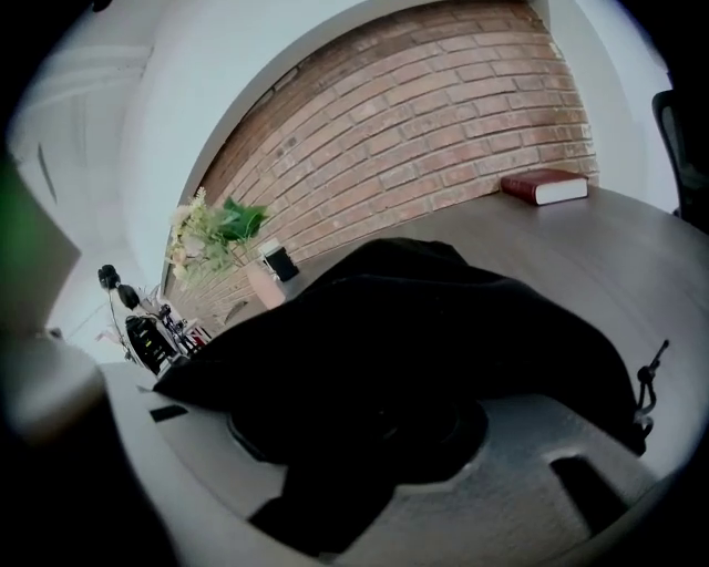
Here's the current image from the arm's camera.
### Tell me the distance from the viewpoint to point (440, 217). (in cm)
roughly 42.3 cm

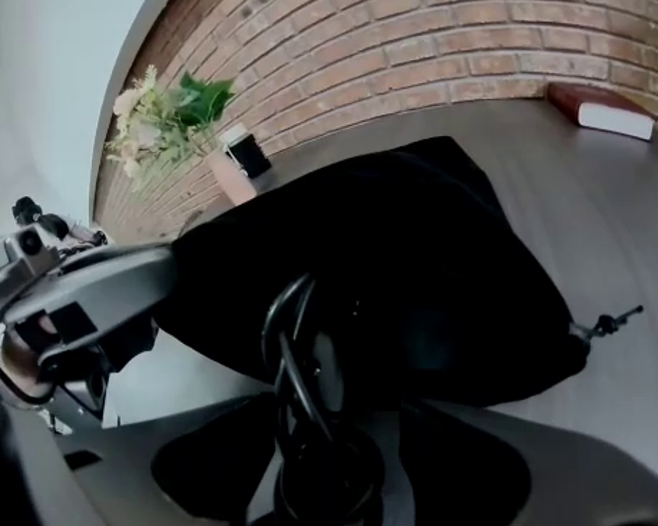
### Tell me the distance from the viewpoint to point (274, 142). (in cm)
roughly 71.8 cm

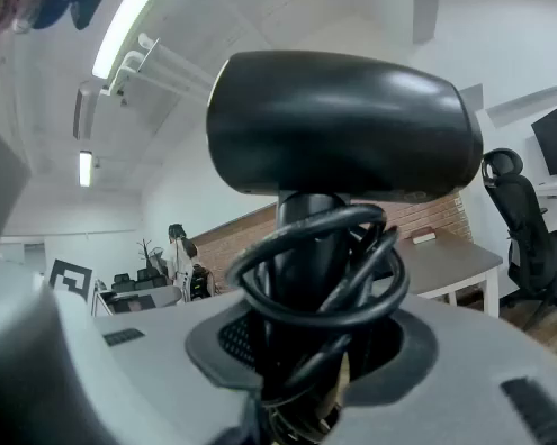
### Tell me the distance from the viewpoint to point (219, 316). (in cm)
roughly 7.0 cm

